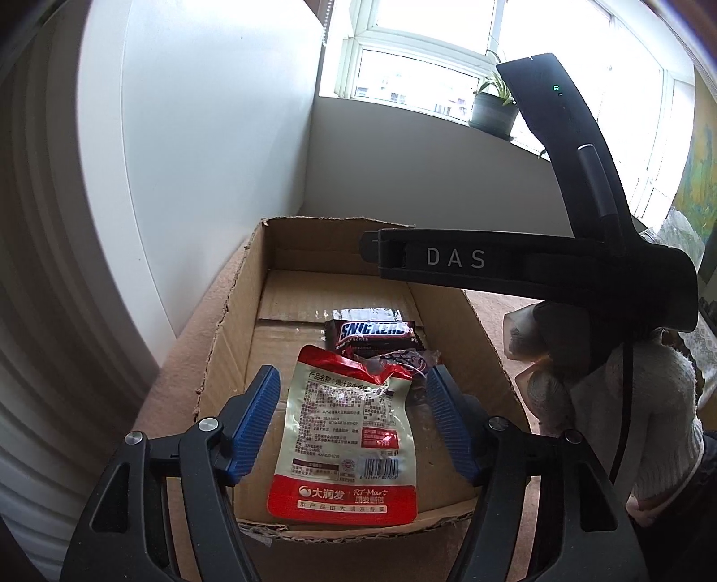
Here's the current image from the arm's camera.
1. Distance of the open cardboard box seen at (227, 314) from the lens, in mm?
158 millimetres
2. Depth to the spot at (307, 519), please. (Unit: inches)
4.0 inches
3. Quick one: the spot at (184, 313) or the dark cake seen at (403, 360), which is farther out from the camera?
The spot at (184, 313)
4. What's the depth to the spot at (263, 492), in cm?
12.6 centimetres
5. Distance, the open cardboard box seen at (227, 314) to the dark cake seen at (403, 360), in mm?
117 millimetres
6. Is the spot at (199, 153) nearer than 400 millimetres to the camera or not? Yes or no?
Yes
